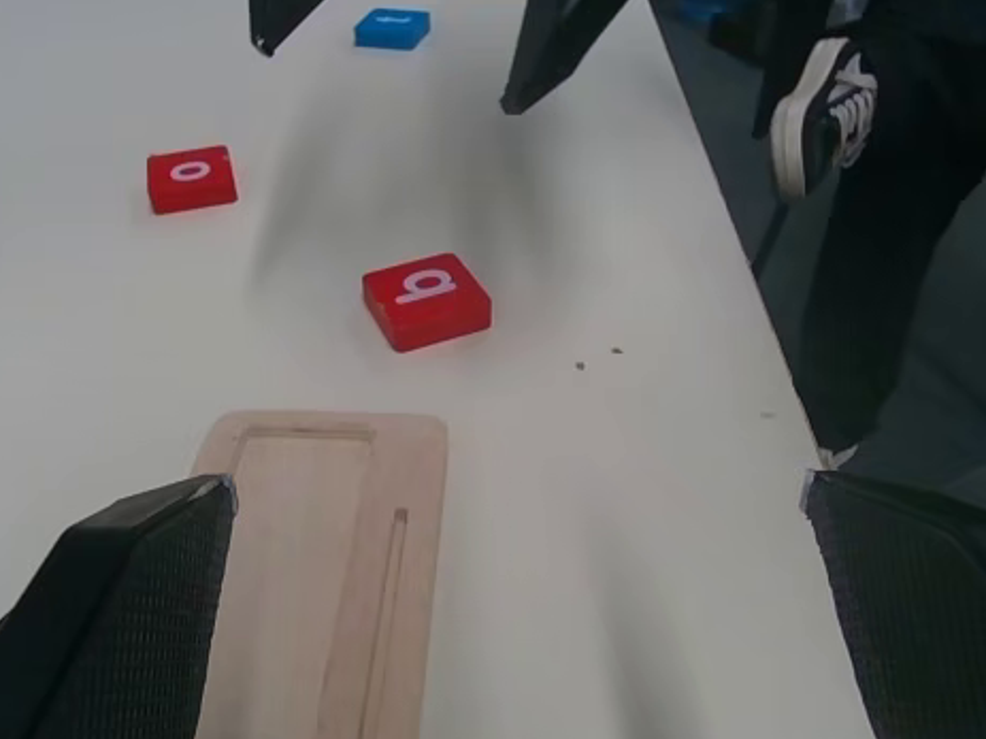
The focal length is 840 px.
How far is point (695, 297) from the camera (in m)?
0.254
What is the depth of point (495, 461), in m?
0.206
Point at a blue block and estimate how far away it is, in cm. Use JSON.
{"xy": [395, 26], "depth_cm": 41.1}
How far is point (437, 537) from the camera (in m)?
0.186
